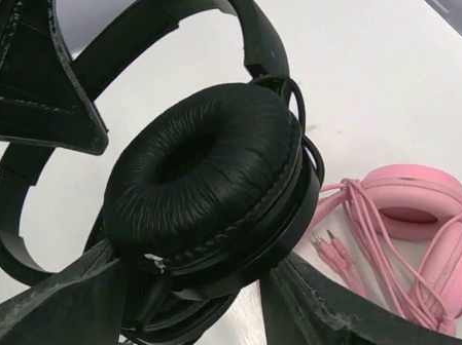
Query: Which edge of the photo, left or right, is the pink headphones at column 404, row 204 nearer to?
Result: right
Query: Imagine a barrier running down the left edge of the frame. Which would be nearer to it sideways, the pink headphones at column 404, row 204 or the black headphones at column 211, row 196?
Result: the black headphones
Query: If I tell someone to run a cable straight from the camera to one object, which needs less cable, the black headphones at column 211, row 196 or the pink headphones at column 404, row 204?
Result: the black headphones
